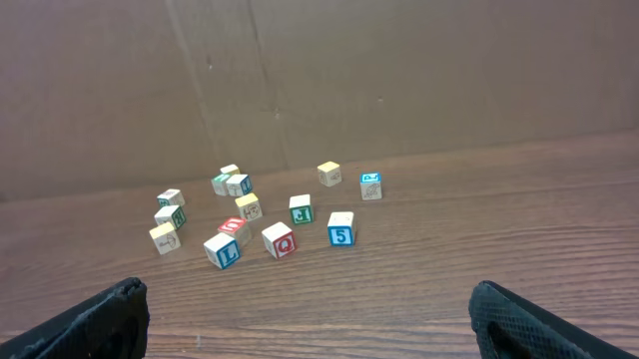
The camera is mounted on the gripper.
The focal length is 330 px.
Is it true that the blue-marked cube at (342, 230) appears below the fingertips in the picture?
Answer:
no
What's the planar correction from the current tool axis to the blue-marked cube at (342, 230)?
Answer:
0.030 m to the right and 0.151 m down
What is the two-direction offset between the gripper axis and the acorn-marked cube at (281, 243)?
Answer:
0.046 m to the left and 0.168 m down
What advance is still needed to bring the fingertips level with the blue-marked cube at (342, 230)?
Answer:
about 0.261 m
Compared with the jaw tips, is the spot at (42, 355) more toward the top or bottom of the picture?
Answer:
bottom
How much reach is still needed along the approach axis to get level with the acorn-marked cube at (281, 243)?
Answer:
about 0.257 m
